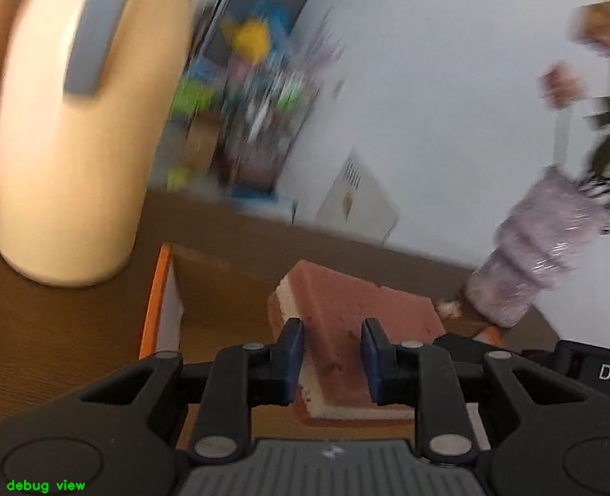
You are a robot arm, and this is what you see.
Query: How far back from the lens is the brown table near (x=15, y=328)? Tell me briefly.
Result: 222mm from the camera.
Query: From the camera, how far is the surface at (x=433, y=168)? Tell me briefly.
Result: 1073mm from the camera.
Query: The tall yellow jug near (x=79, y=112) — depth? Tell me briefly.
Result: 201mm, roughly.
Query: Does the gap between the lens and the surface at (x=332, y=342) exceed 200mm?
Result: no
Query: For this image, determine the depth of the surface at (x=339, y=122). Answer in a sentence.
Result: It's 1609mm away.
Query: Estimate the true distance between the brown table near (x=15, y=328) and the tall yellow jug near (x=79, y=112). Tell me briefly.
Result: roughly 153mm
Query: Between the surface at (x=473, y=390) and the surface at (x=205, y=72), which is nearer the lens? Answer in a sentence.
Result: Pretty sure it's the surface at (x=473, y=390).
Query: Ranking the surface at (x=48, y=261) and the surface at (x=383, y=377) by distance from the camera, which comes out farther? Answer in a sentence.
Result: That's the surface at (x=48, y=261).
